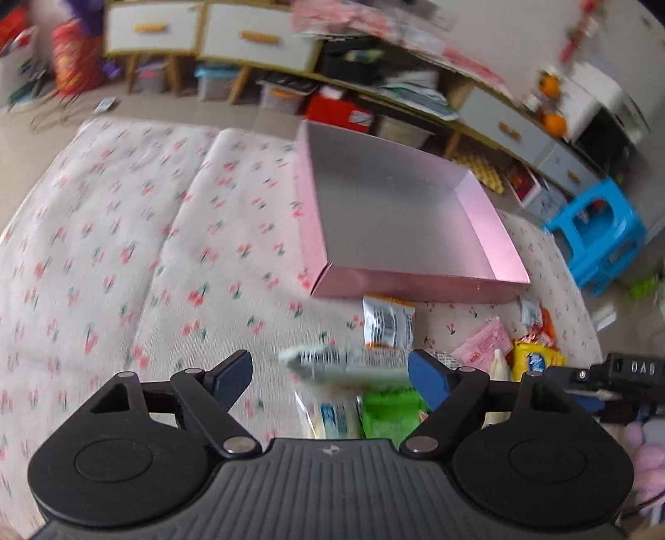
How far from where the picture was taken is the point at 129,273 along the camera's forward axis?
0.20m

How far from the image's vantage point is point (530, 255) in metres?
0.41

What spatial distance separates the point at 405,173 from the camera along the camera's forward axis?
385mm

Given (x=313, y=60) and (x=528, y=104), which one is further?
(x=528, y=104)

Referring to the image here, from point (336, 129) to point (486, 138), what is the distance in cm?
99.8

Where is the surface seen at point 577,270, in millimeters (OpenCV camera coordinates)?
(1078, -54, 1030)

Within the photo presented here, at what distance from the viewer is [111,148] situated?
10.39 inches

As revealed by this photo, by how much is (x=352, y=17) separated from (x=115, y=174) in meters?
0.88

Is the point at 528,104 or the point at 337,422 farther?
the point at 528,104

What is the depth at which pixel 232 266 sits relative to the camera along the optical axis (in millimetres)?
238

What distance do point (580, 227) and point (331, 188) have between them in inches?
61.99

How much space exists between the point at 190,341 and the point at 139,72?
3.869 feet

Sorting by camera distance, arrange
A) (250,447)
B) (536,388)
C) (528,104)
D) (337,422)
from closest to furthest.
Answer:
(250,447), (536,388), (337,422), (528,104)

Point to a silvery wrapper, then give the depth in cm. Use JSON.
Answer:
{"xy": [344, 361], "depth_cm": 17.9}

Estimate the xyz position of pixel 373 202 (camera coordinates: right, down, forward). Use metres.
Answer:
(0.049, -0.091, 0.339)

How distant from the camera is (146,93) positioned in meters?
0.87

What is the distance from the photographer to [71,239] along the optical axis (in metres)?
0.20

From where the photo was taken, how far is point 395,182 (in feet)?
1.24
